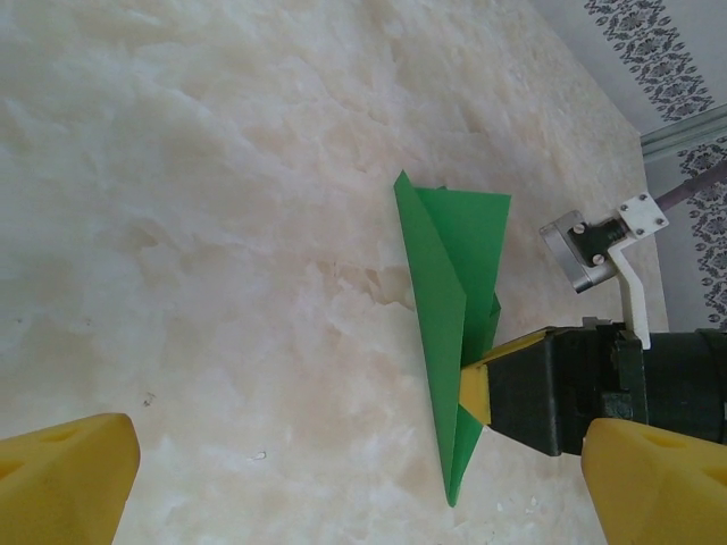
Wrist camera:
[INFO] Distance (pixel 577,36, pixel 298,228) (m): 0.59
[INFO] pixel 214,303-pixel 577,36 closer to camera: pixel 214,303
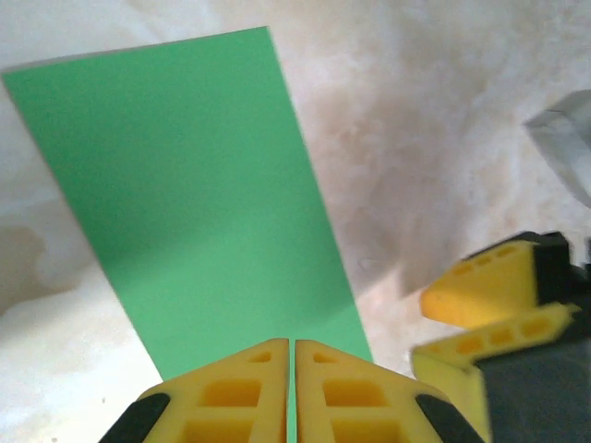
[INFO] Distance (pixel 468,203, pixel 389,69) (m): 0.12
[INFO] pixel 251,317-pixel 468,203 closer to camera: pixel 251,317
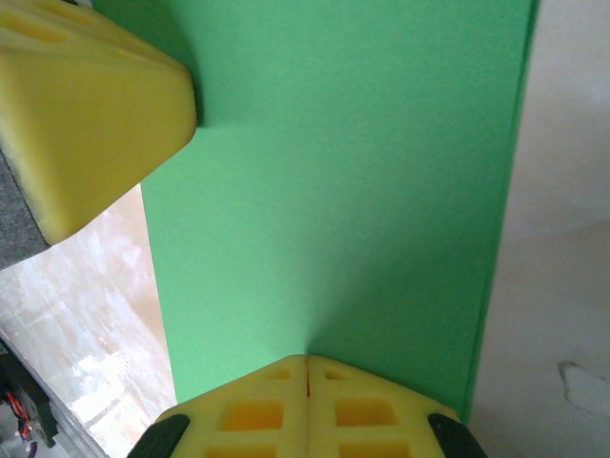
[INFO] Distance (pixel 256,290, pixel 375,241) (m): 0.04
